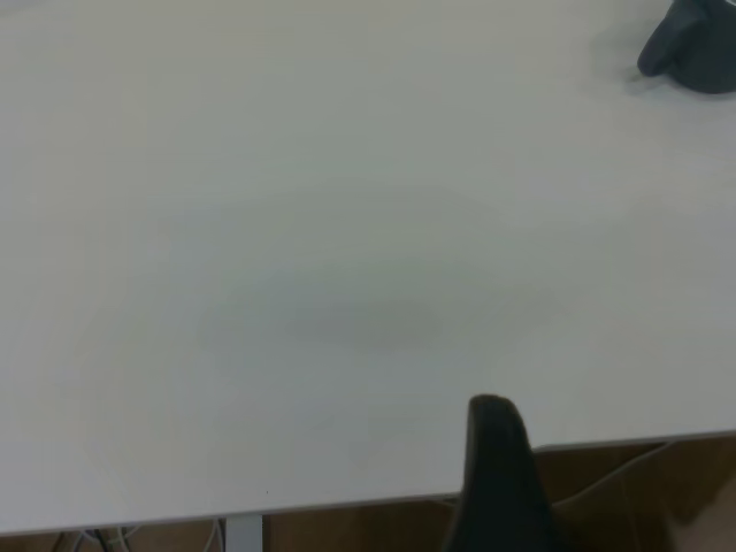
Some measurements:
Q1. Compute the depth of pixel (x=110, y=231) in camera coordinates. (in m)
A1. I'd say 0.543 meters.

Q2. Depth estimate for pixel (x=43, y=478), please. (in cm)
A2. Somewhere near 46.9 centimeters.

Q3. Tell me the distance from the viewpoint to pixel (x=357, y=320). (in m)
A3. About 0.511 meters.

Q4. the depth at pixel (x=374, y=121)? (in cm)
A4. I'd estimate 58.1 centimeters.

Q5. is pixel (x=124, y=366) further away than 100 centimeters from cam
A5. no

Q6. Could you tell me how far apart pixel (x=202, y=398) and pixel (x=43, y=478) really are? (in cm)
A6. About 11.3 centimeters.

